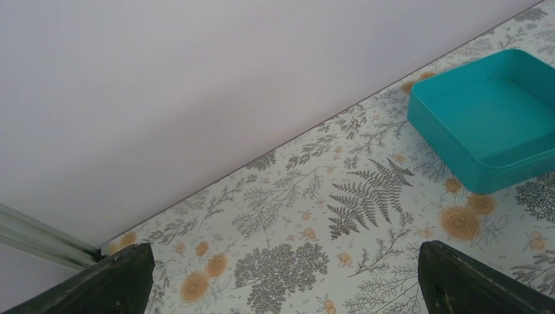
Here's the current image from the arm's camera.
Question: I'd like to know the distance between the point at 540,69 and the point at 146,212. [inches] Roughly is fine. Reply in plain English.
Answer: The distance from the point at 540,69 to the point at 146,212 is 26 in.

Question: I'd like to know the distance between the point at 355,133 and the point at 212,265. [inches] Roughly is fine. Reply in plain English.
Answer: The distance from the point at 355,133 to the point at 212,265 is 12 in.

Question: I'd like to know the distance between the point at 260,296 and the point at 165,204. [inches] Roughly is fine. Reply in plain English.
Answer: The distance from the point at 260,296 to the point at 165,204 is 10 in.

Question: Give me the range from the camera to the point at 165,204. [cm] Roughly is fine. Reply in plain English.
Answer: The distance from the camera to the point at 165,204 is 50 cm.

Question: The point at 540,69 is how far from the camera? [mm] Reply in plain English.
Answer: The point at 540,69 lies at roughly 413 mm from the camera.

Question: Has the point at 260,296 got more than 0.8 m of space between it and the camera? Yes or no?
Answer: No.

